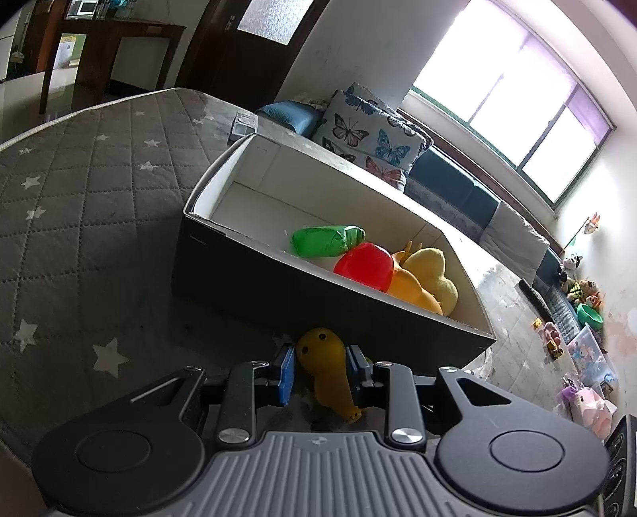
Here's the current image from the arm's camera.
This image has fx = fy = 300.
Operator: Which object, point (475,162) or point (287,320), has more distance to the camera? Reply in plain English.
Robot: The more distant is point (475,162).
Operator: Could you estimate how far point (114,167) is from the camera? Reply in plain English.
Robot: Around 25.5 cm.
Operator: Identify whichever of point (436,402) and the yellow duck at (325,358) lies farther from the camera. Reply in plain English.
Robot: The yellow duck at (325,358).
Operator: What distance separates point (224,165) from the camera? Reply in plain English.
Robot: Depth: 21.2 cm.
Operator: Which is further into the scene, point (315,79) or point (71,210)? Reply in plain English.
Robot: I think point (315,79).
